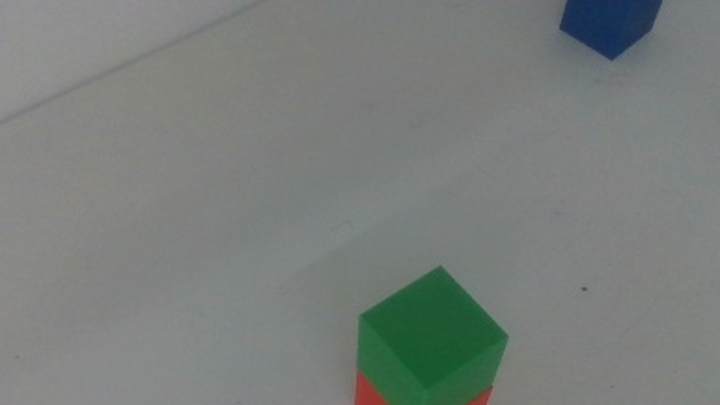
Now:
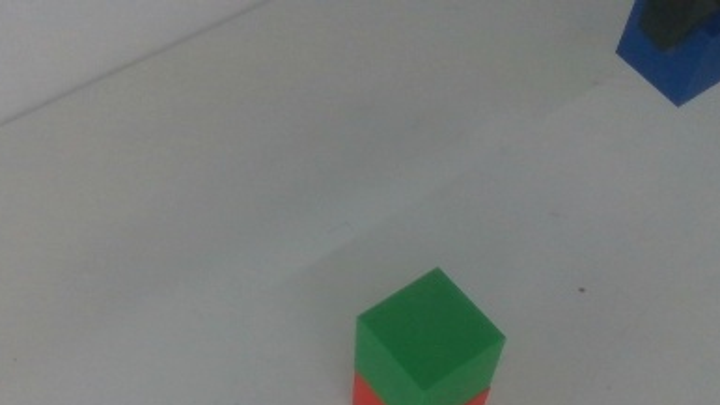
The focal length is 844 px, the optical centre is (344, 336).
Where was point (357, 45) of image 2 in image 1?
[359, 43]
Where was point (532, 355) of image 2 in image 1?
[534, 354]
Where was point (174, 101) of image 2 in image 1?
[176, 99]
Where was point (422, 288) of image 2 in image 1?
[425, 286]
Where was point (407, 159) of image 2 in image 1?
[409, 157]
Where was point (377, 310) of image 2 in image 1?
[380, 309]
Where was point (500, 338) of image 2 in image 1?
[503, 337]
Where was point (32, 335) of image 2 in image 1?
[34, 333]
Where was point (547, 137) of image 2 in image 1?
[549, 135]
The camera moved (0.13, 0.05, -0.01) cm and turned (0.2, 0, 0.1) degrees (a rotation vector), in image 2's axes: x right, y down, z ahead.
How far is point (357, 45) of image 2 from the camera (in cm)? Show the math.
Same point in image 1: (359, 43)
Lens distortion: small
With the camera's turn undone = (359, 43) rotated by (-0.2, 0, -0.1) degrees = (358, 46)
Disparity in x = 358 - 357 = 1 px, too small to triangulate
Depth ≈ 69.2 cm
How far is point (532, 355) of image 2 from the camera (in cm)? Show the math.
Same point in image 1: (534, 354)
Lens distortion: small
With the camera's turn undone = (534, 354) rotated by (-0.2, 0, -0.1) degrees = (534, 357)
Disparity in x = 534 - 532 = 2 px, too small to triangulate
Depth ≈ 51.5 cm
